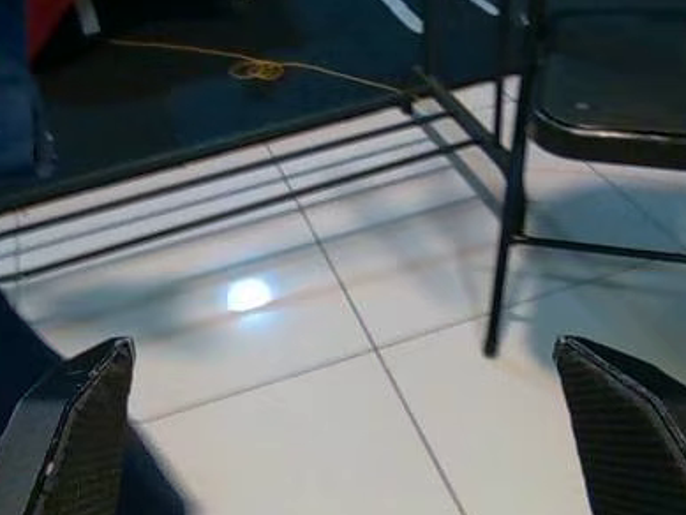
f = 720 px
Along the camera's viewing axis, pixel (545, 272) is 110.9 cm out.
The distance from the camera to pixel (422, 90) comes out to 149.9 cm.
The 3D distance between pixel (244, 201) and pixel (387, 447) comes to 60.3 cm.
From the viewpoint of this photo, pixel (387, 447) is 90.8 cm away.
Pixel (244, 201) sits 133.9 cm from the camera.
The distance between the lens and pixel (343, 507) is 85.3 cm.
